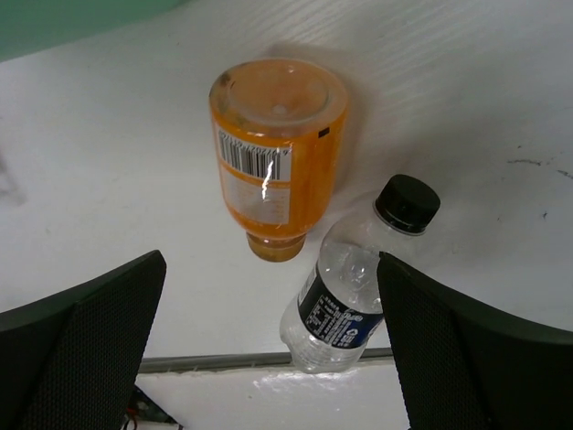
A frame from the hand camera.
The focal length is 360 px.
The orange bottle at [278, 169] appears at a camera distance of 0.156m.
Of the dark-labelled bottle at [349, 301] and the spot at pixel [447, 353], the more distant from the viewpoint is the dark-labelled bottle at [349, 301].
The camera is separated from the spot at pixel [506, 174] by 0.194m.
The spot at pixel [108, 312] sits 0.104m from the camera.
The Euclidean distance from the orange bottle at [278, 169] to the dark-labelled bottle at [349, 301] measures 0.095m.
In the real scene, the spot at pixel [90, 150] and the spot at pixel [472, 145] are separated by 0.270m, point to point.
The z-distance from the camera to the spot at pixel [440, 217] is 0.221m.
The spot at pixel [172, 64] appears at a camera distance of 0.219m.
